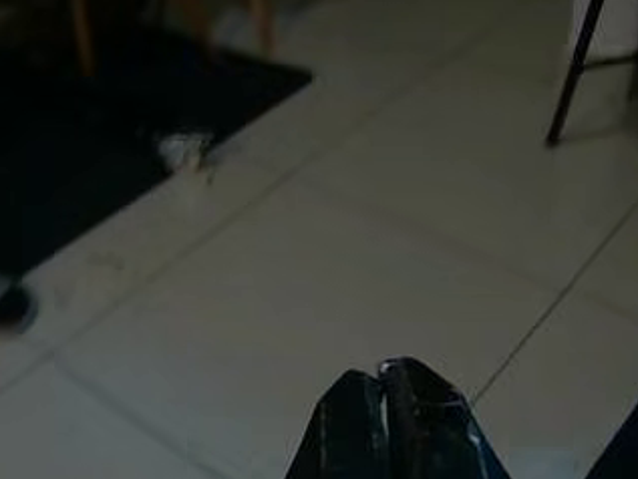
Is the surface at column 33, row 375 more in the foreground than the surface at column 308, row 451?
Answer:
No.
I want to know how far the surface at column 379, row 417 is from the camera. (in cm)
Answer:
8.9 centimetres.
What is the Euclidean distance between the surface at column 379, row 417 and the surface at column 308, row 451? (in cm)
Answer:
Just about 0.9 centimetres.
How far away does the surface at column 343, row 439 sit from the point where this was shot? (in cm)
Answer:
About 8.4 centimetres.
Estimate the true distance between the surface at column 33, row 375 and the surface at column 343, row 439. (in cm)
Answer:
Best guess: 120.7 centimetres.
